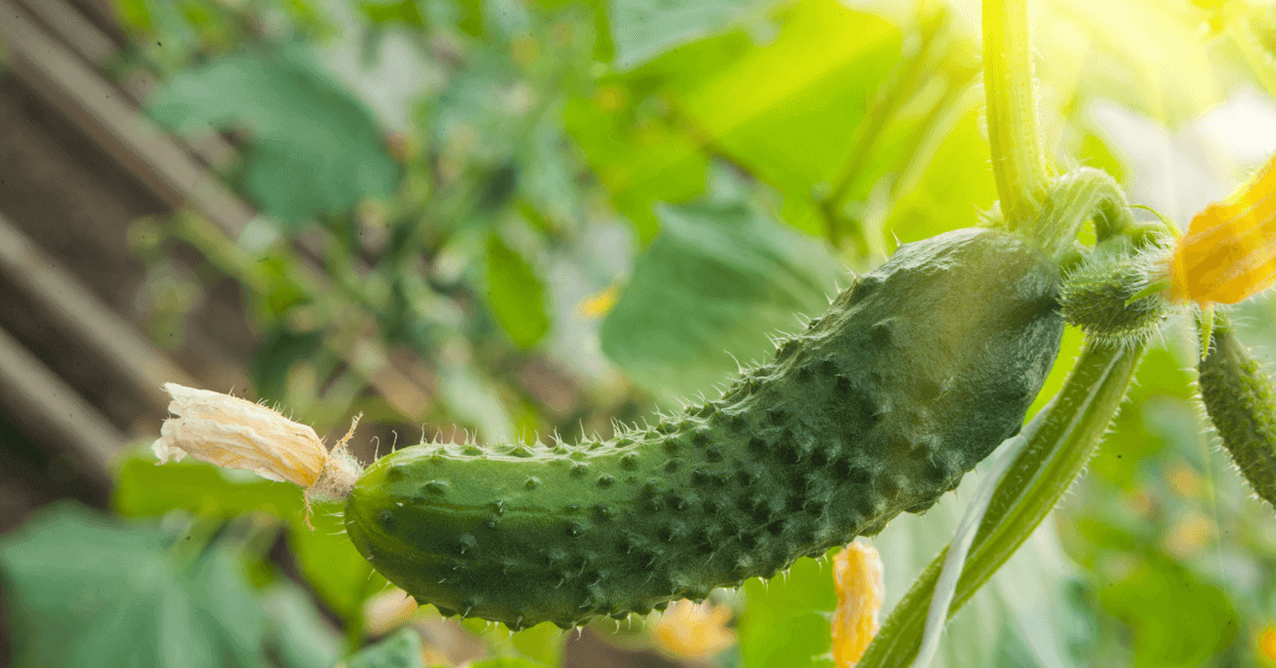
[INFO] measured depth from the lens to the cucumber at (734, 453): 15 cm
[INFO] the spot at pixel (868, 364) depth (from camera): 15 cm
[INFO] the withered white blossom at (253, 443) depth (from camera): 14 cm
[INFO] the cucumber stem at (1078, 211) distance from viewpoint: 15 cm
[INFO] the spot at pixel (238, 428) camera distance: 14 cm
